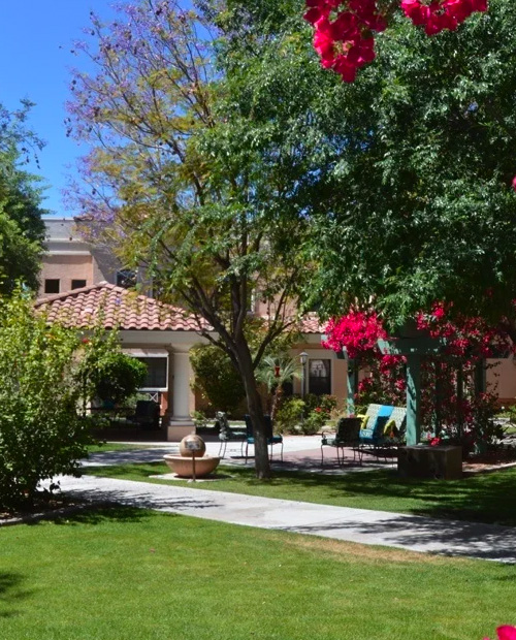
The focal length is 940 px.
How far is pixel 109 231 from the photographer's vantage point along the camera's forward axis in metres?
17.4

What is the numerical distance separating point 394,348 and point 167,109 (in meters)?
6.52

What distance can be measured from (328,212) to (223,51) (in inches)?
145

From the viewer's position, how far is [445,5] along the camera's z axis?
381 cm

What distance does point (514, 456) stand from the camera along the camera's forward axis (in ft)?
64.1

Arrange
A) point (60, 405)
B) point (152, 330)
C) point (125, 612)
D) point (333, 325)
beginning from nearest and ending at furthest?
point (125, 612) < point (60, 405) < point (333, 325) < point (152, 330)

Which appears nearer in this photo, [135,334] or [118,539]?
[118,539]

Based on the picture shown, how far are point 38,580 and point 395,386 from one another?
14.5 metres

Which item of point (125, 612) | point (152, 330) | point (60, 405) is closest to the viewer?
point (125, 612)

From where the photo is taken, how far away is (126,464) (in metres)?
19.0

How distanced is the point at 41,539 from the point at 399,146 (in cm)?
563

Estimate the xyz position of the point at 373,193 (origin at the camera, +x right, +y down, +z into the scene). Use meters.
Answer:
(1.25, -1.38, 10.26)

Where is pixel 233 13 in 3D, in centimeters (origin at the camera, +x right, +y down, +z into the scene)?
(-34, -434, 1337)

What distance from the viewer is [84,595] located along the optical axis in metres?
7.57

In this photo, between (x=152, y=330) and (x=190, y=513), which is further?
(x=152, y=330)

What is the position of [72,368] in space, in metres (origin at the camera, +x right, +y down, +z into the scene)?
(-2.40, 0.62, 12.19)

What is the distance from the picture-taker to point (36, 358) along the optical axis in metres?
11.8

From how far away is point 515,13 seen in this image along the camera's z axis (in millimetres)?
9656

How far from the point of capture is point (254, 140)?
10.8 metres

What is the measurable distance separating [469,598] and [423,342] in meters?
11.0

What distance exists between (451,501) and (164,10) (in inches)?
363

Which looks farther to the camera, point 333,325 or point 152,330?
point 152,330

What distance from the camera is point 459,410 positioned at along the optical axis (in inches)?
747
